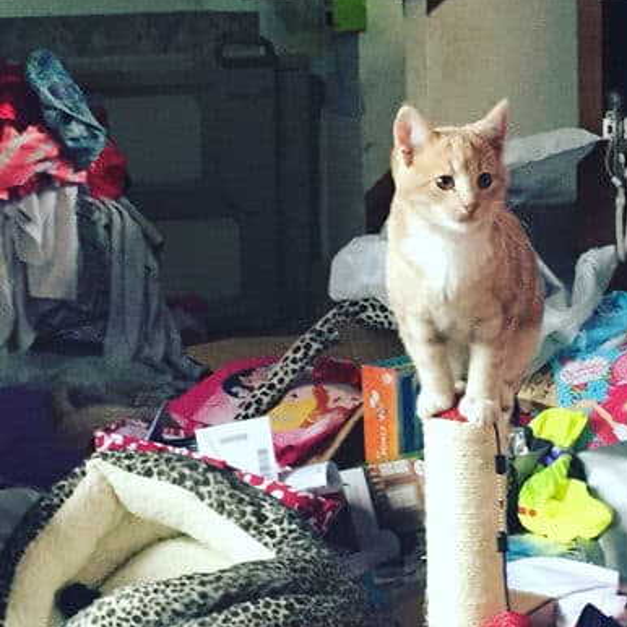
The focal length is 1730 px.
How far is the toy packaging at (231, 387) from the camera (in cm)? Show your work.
Edges: (167, 408), (358, 408)
Physical size: about 32.7 cm
Apparent size = 358 - 167 = 191 px
Depth = focal length * physical size / apparent size = 1730 * 32.7 / 191 = 296.2 cm
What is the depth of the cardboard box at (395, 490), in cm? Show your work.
Edges: (397, 460), (397, 532)
Physical size: about 11.6 cm
Apparent size = 532 - 460 = 72 px
Depth = focal length * physical size / apparent size = 1730 * 11.6 / 72 = 278.7 cm
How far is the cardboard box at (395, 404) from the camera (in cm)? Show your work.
Edges: (385, 360), (394, 461)
Physical size: about 16.8 cm
Apparent size = sqrt((394 - 385)^2 + (461 - 360)^2) = 101 px
Depth = focal length * physical size / apparent size = 1730 * 16.8 / 101 = 287.8 cm
